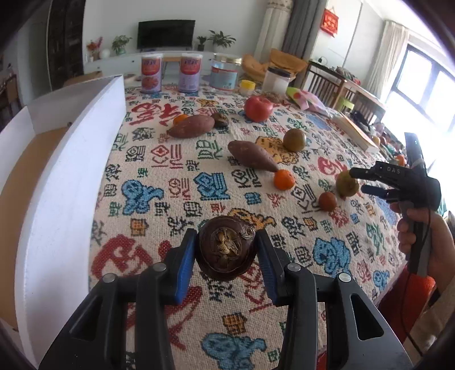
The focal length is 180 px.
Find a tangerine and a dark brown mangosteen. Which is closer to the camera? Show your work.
Tangerine: at (283, 180), depth ≈ 24.8 cm
Dark brown mangosteen: at (226, 248), depth ≈ 9.6 cm
Comparison: 9.6 < 24.8
Closer: dark brown mangosteen
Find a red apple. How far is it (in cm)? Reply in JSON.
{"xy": [257, 109], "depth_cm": 36.2}
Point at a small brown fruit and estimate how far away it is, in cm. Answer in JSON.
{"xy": [328, 201], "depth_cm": 23.7}
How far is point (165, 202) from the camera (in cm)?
21.1
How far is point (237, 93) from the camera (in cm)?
51.8
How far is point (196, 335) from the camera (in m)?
0.12
